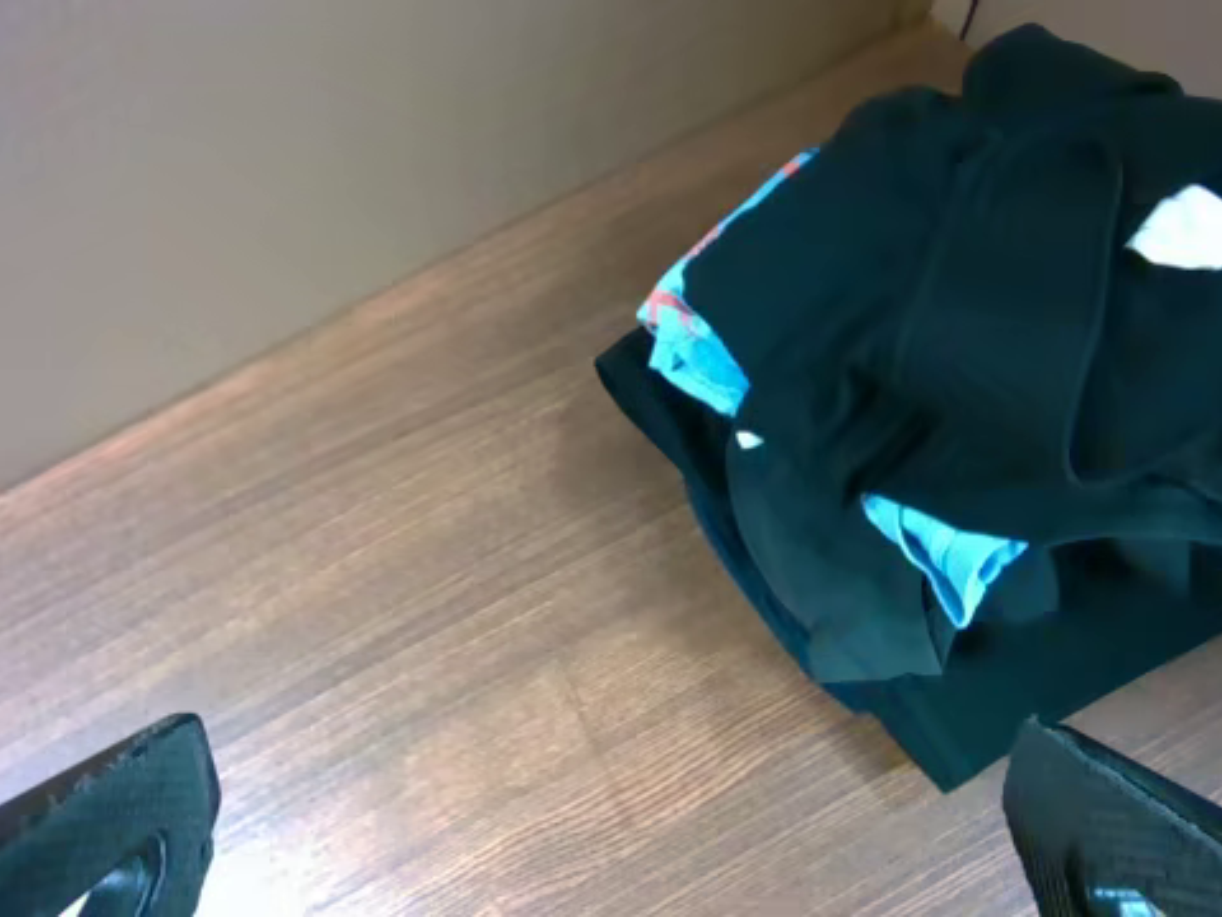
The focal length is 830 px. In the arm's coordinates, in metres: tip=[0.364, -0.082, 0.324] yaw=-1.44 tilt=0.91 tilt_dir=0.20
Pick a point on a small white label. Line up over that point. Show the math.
Small white label: pixel (1197, 233)
Where the gripper would land: (691, 852)
Offset right in the image ≈ 0.173 m
Offset up in the image ≈ 0.176 m
Image right, in the arm's axes = (cos(yaw), sin(yaw)) = (cos(-1.44), sin(-1.44)) = (0.130, -0.991)
Image up, in the arm's axes = (-sin(yaw), cos(yaw)) = (0.991, 0.130)
Move = offset right · image right + offset up · image up = 0.173 · (0.130, -0.991) + 0.176 · (0.991, 0.130) = (0.197, -0.149) m
Target = tip + move = (0.364, -0.082) + (0.197, -0.149) = (0.561, -0.231) m
Distance to move = √(0.197² + (-0.149)²) = 0.247 m
Lined up to begin with (within 0.02 m)? 0.247 ≥ 0.02, so no
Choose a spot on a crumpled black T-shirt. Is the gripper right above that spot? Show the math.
Crumpled black T-shirt: pixel (1045, 284)
Where the gripper would land: (691, 852)
Offset right in the image ≈ 0.127 m
Offset up in the image ≈ 0.165 m
Image right, in the arm's axes = (cos(yaw), sin(yaw)) = (cos(-1.44), sin(-1.44)) = (0.130, -0.991)
Image up, in the arm's axes = (-sin(yaw), cos(yaw)) = (0.991, 0.130)
Move = offset right · image right + offset up · image up = 0.127 · (0.130, -0.991) + 0.165 · (0.991, 0.130) = (0.180, -0.104) m
Target = tip + move = (0.364, -0.082) + (0.180, -0.104) = (0.544, -0.186) m
Distance to move = √(0.180² + (-0.104)²) = 0.208 m
Lined up (within 0.02 m)? 0.208 ≥ 0.02, so no
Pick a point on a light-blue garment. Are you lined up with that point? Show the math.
Light-blue garment: pixel (701, 360)
Where the gripper would land: (691, 852)
Offset right in the image ≈ 0.012 m
Offset up in the image ≈ 0.216 m
Image right, in the arm's axes = (cos(yaw), sin(yaw)) = (cos(-1.44), sin(-1.44)) = (0.130, -0.991)
Image up, in the arm's axes = (-sin(yaw), cos(yaw)) = (0.991, 0.130)
Move = offset right · image right + offset up · image up = 0.012 · (0.130, -0.991) + 0.216 · (0.991, 0.130) = (0.216, 0.016) m
Target = tip + move = (0.364, -0.082) + (0.216, 0.016) = (0.580, -0.066) m
Distance to move = √(0.216² + 0.016²) = 0.217 m
Lined up (within 0.02 m)? 0.217 ≥ 0.02, so no
